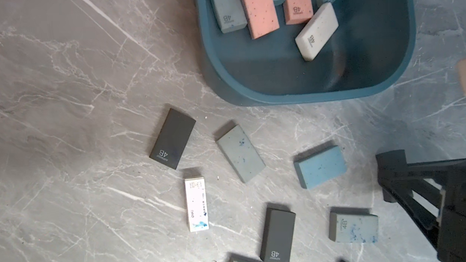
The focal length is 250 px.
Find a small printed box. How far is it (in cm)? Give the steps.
Location: (194, 183)
Endpoints: (194, 178), (199, 230)
Size in the image = sqrt((199 - 194)**2 + (230 - 178)**2) = 52 px
Actual size ~ 4.2 cm
Distance from the camera = focal length * actual size / size in the image = 250 * 4.2 / 52 = 20.2 cm
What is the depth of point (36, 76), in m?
0.21
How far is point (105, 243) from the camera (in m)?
0.21
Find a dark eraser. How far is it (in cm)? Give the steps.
Location: (174, 134)
Endpoints: (162, 163), (183, 114)
Size in the image = sqrt((183 - 162)**2 + (163 - 114)**2) = 53 px
Actual size ~ 4.4 cm
Distance from the camera = focal length * actual size / size in the image = 250 * 4.4 / 53 = 20.8 cm
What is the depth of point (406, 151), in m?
0.26
